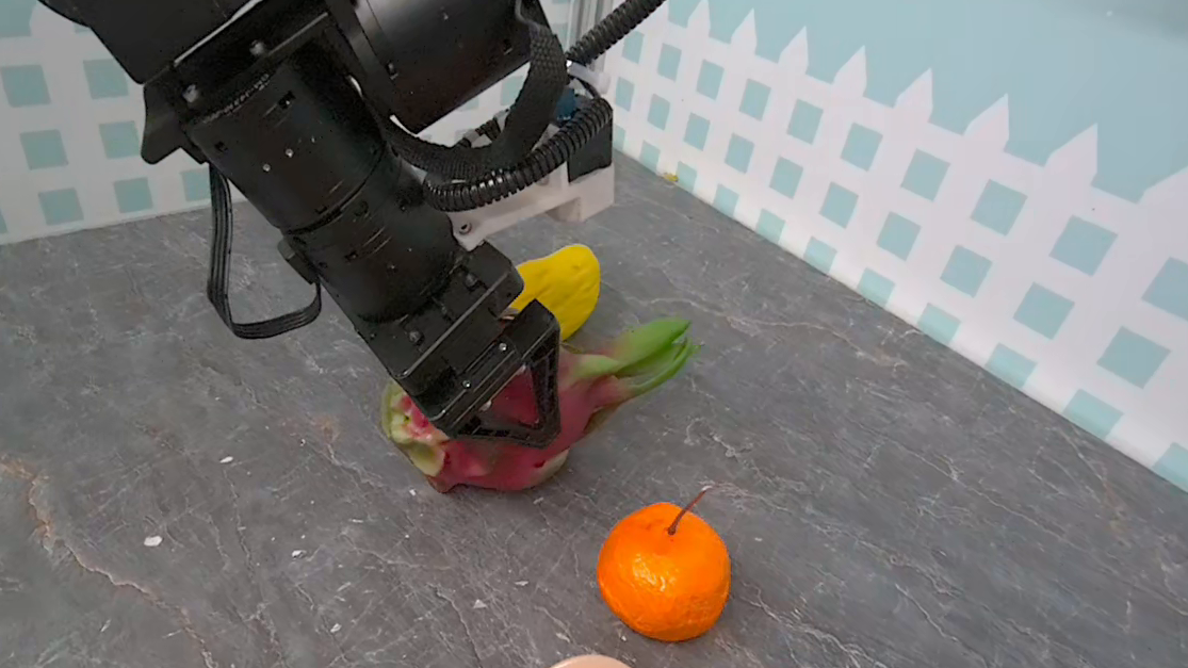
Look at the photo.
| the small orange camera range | 326 mm |
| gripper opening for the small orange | 61 mm |
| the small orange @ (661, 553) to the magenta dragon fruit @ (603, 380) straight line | 102 mm |
